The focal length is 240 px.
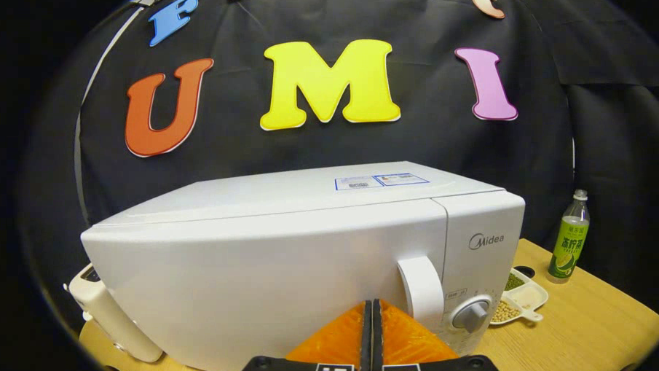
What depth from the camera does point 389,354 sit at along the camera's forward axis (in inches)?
2.85

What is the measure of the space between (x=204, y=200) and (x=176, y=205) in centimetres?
3.5

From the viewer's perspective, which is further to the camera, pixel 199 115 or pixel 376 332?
pixel 199 115

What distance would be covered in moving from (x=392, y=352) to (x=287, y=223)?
0.303ft

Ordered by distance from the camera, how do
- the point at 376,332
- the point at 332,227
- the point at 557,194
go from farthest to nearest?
the point at 557,194 → the point at 332,227 → the point at 376,332

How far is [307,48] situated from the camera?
0.525 metres

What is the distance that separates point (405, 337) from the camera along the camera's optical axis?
0.275ft

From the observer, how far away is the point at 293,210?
0.143 metres

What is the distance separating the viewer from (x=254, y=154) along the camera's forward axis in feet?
1.764

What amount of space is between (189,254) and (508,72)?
0.893 m

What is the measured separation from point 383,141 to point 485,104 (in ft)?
1.127

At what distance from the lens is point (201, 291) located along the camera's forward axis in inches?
5.09

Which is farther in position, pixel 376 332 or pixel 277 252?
pixel 277 252

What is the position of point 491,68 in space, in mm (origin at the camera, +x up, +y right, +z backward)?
(444, 477, -514)

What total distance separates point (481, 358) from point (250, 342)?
16.5cm

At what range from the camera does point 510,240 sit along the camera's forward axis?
12.7 cm

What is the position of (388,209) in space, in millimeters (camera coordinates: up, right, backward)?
(-16, 34, -131)

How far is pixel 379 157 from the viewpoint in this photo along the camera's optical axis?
554 mm

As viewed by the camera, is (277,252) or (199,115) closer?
(277,252)

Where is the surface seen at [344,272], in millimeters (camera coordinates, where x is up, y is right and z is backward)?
(-57, 7, -127)

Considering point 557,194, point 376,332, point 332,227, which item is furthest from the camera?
point 557,194

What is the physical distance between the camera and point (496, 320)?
218mm

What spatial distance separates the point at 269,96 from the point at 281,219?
19.59 inches
